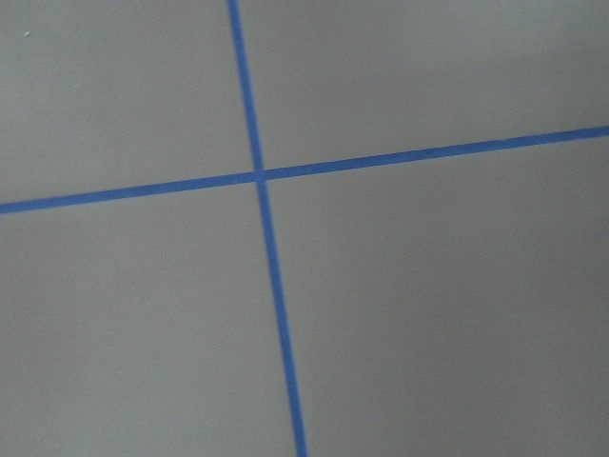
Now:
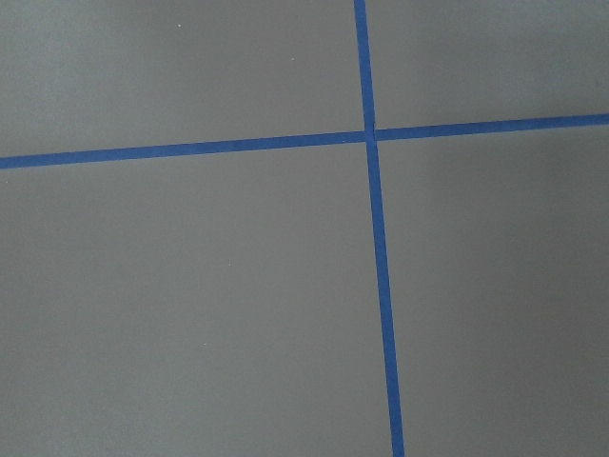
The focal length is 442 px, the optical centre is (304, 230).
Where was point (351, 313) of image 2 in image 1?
[250, 341]
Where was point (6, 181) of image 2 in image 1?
out of view
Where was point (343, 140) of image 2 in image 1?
[235, 181]
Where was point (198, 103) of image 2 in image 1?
[98, 154]
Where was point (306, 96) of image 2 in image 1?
[199, 142]
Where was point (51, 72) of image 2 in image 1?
out of view
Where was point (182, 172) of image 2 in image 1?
[86, 220]
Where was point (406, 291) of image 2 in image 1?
[300, 317]
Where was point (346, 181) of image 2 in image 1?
[240, 219]
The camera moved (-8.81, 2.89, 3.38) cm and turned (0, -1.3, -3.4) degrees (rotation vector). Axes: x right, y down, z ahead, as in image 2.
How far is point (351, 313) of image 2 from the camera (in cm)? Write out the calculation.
Same point in image 1: (250, 341)
Lens distortion: small
With the camera's turn undone = (250, 341) rotated by (0, 1.3, 3.4) degrees = (254, 338)
Disparity in x = 254 - 351 = -97 px
Pixels from centre = 254 - 304 = -50 px
Depth = (focal length * move right - pixels from centre * move ahead) / disparity = (442 * (-8.81) - (-50) * 3.38) / (-97) = (-3894.02 - (-169)) / (-97) = -3725.02 / (-97) = 38.4 cm
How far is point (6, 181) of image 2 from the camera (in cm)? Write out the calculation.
Same point in image 1: out of view, so can't triangulate
Depth: about 38.5 cm
